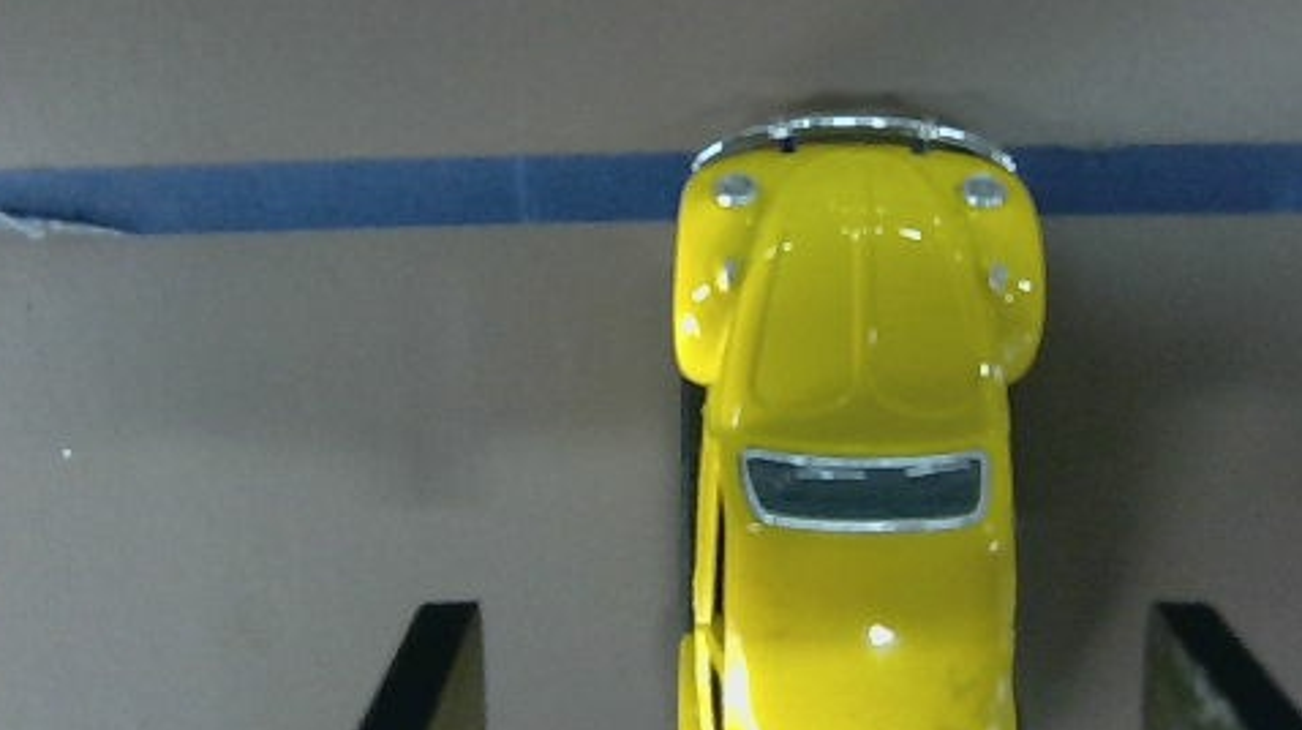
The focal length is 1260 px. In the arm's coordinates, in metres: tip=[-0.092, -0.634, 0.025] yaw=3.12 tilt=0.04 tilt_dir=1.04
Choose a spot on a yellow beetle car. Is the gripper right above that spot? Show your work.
Yellow beetle car: at (856, 279)
Going straight down, the gripper lands at: (808, 648)
Error right in the picture ~ 0.007 m
Error up in the picture ~ 0.047 m
Picture right, in the arm's axes = (cos(yaw), sin(yaw)) = (cos(3.12), sin(3.12)) = (-1.000, 0.022)
Picture up, in the arm's axes = (-sin(yaw), cos(yaw)) = (-0.022, -1.000)
Move = error right * picture right + error up * picture up = 0.007 * (-1.000, 0.022) + 0.047 * (-0.022, -1.000) = (-0.008, -0.047) m
Goal = tip + move = (-0.092, -0.634) + (-0.008, -0.047) = (-0.100, -0.681) m
Length of the move = sqrt((-0.008)**2 + (-0.047)**2) = 0.048 m
Lined up (within 0.02 m)? 0.048 >= 0.02, so no
